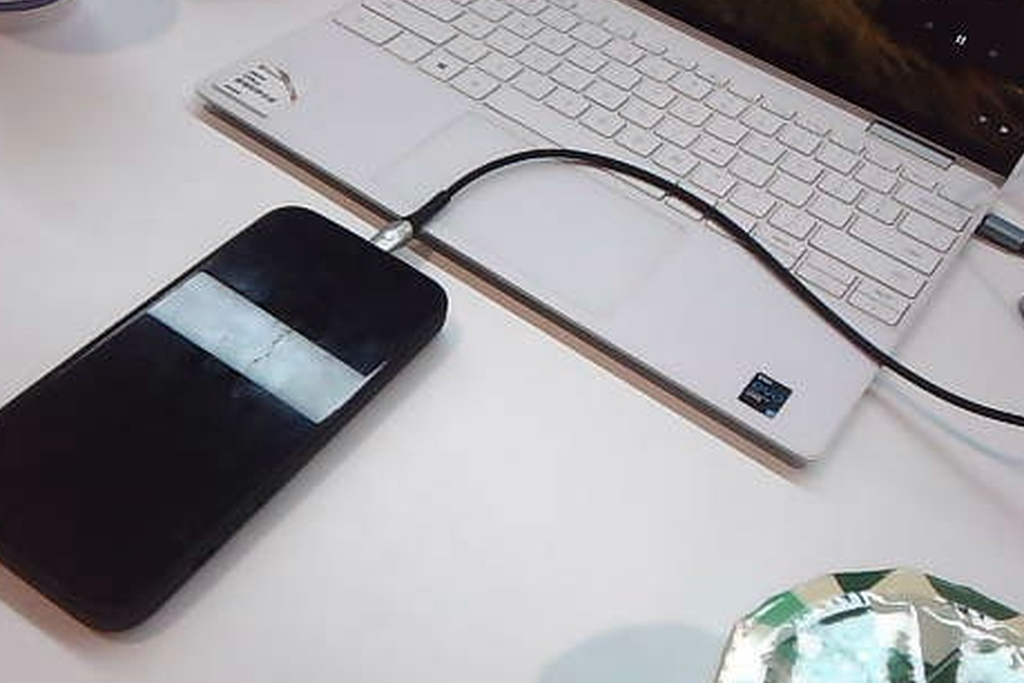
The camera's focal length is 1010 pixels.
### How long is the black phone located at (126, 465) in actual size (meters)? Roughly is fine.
About 0.16 metres

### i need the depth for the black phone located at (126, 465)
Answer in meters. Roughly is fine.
About 0.31 metres

